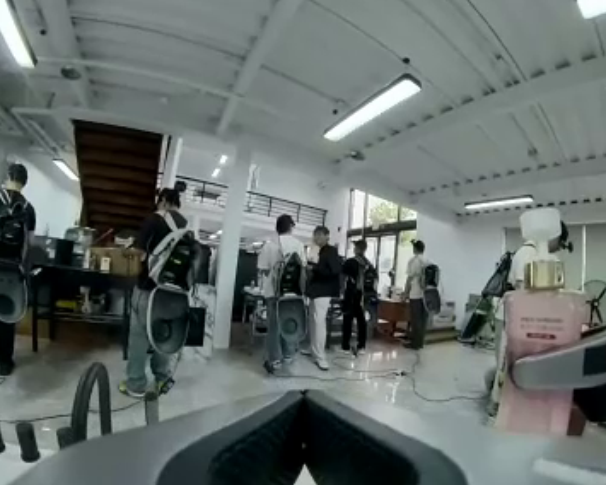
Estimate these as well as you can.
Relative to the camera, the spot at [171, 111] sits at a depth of 9.4 ft.
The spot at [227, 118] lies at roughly 9.3 ft from the camera.
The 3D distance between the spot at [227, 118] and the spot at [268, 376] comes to 9.5 ft.
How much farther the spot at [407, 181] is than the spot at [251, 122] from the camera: 4.5 ft.
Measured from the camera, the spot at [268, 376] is 7.8 ft away.
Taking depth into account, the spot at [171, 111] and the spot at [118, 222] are 7.6 ft apart.
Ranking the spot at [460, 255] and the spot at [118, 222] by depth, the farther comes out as the spot at [460, 255].
